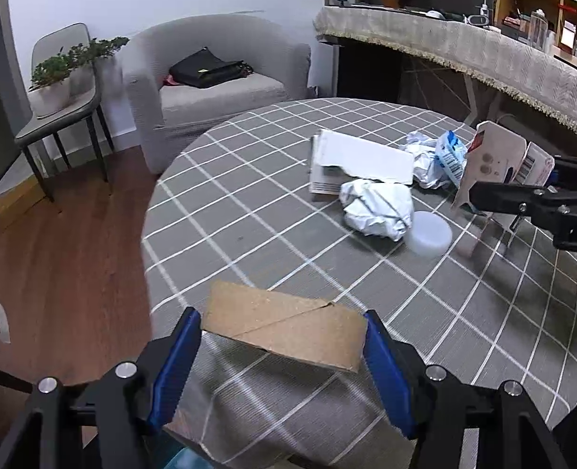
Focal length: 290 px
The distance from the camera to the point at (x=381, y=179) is 0.193 metres.
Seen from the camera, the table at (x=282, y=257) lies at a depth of 0.191 metres.
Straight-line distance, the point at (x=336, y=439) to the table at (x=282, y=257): 0.118 metres.
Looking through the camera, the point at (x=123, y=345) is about 0.647 metres away.
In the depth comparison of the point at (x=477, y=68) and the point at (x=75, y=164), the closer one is the point at (x=477, y=68).
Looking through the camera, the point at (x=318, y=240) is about 0.202 metres away.
